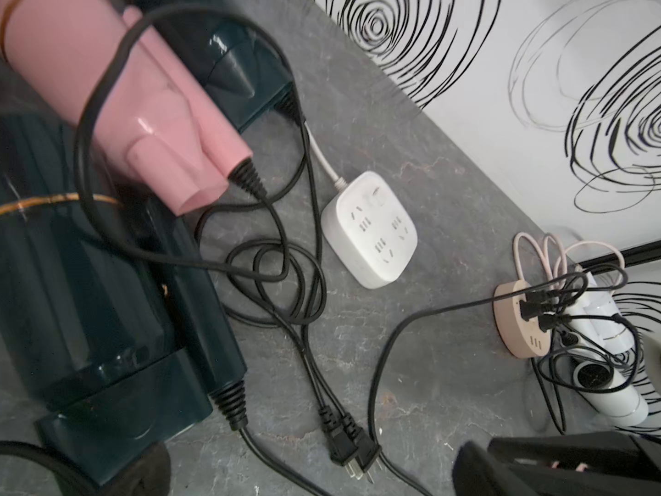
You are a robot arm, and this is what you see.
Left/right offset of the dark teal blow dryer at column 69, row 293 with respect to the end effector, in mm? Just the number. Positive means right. -106
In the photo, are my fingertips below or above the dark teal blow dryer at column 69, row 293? below
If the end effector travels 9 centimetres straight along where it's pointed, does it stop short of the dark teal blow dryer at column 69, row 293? no
